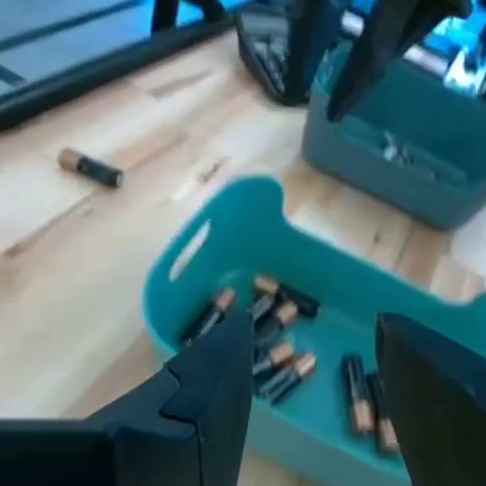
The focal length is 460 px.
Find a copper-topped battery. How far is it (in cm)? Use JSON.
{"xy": [351, 362], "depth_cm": 29.5}
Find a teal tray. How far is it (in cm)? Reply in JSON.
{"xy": [237, 241], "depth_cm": 30.8}
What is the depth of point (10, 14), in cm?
227.8
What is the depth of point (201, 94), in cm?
48.4
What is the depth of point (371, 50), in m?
0.201
